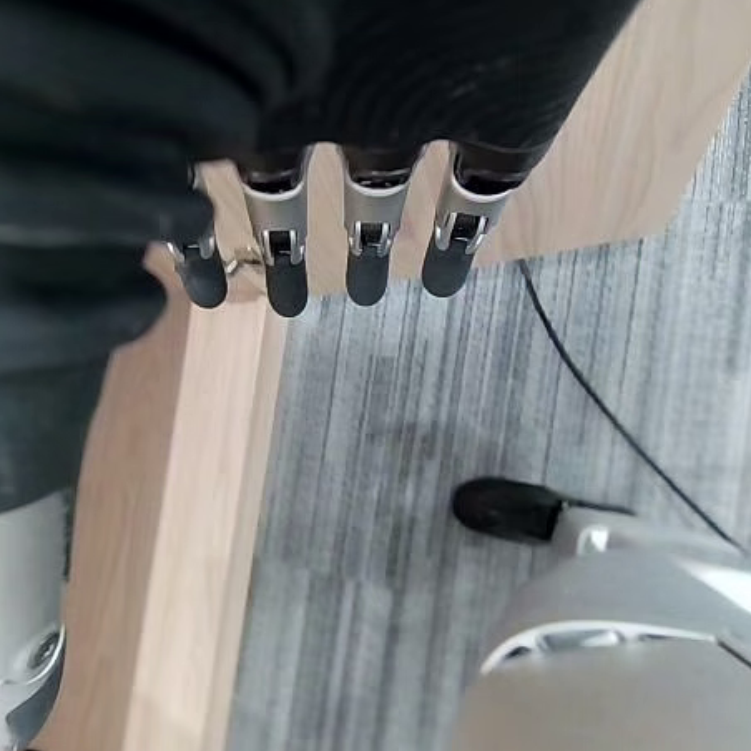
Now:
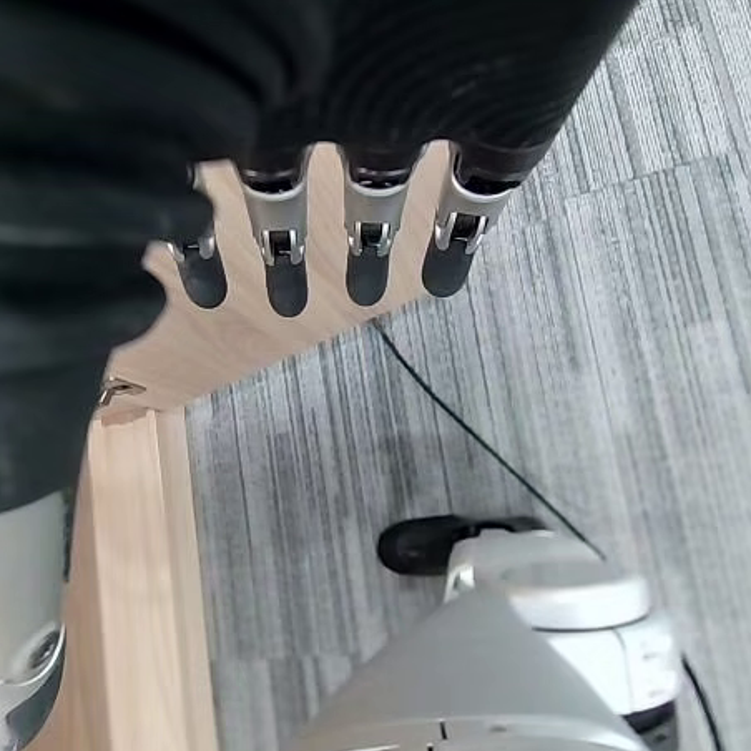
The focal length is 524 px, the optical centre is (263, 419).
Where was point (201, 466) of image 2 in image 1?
[294, 368]
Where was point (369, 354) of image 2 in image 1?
[506, 298]
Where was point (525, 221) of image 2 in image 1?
[726, 196]
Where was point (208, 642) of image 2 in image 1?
[256, 538]
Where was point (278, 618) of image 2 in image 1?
[331, 535]
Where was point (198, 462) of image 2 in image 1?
[289, 366]
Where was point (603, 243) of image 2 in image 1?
out of view
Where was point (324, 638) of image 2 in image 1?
[373, 566]
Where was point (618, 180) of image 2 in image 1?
out of view
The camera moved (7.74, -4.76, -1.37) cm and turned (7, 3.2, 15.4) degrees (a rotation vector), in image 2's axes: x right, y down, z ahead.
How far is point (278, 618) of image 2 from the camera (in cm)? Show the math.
Same point in image 1: (331, 535)
Lens distortion: small
With the camera's turn undone = (331, 535) rotated by (-7, -3.2, -15.4) degrees = (341, 583)
Parallax in x = 341 - 278 = 63 px
Pixels from centre = 341 - 263 = 78 px
Depth = (focal length * move right - pixels from centre * move ahead) / parallax = (524 * 7.74 - 78 * (-1.37)) / 63 = (4055.76 - (-106.86)) / 63 = 4162.62 / 63 = 66.1 cm
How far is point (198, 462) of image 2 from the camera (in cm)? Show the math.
Same point in image 1: (289, 366)
Lens distortion: small
With the camera's turn undone = (289, 366) rotated by (-7, -3.2, -15.4) degrees = (254, 428)
Parallax in x = 254 - 198 = 56 px
Pixels from centre = 254 - 263 = -9 px
Depth = (focal length * move right - pixels from centre * move ahead) / parallax = (524 * 7.74 - (-9) * (-1.37)) / 56 = (4055.76 - 12.33) / 56 = 4043.43 / 56 = 72.2 cm
